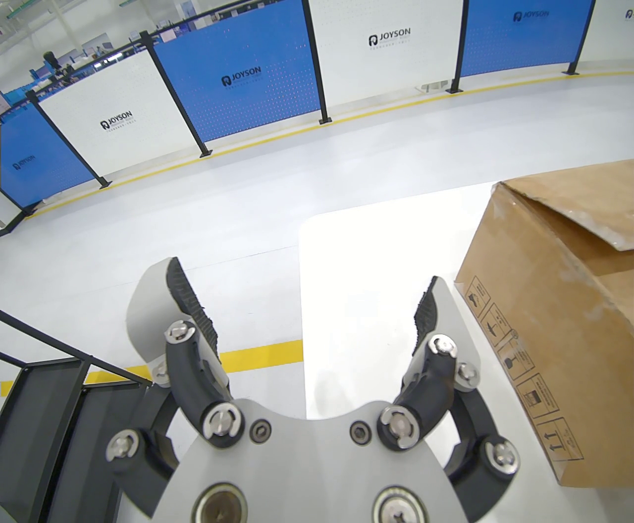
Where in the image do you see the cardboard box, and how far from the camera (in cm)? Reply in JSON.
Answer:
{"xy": [545, 307], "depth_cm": 17.8}

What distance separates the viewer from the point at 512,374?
23.4cm

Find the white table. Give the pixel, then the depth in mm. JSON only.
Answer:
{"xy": [376, 258], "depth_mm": 388}

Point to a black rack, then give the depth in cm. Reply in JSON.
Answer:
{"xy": [60, 396], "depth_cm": 69.7}

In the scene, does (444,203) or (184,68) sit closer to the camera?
(444,203)

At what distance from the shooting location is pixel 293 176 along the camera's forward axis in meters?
1.971

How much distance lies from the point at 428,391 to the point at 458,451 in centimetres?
2.3

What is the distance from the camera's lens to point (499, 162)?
1.554 m

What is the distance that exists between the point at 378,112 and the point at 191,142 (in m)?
2.111

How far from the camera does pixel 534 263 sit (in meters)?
0.184

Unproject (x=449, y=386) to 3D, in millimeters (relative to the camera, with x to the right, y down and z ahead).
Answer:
(44, 37, 72)

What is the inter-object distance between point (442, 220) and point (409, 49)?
2843mm

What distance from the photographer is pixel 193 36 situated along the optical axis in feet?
6.521

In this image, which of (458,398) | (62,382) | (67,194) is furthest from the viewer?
(67,194)

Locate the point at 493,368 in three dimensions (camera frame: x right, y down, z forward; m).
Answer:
(0.206, 0.113, 0.253)

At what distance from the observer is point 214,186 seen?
7.053 ft

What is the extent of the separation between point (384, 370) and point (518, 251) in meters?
0.182

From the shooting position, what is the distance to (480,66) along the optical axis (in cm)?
235.4

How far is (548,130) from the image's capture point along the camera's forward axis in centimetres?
170.4

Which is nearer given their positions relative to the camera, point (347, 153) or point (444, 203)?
point (444, 203)
